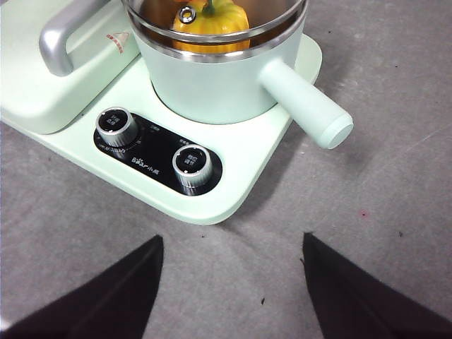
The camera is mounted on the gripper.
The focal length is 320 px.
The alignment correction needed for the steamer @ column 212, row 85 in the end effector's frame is 2 centimeters left and 4 centimeters up.
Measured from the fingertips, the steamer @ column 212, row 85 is 17 centimeters away.
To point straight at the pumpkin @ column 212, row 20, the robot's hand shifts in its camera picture up.
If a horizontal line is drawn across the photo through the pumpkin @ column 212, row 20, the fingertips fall below it.
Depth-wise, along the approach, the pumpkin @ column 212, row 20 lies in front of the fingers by 24 centimeters.
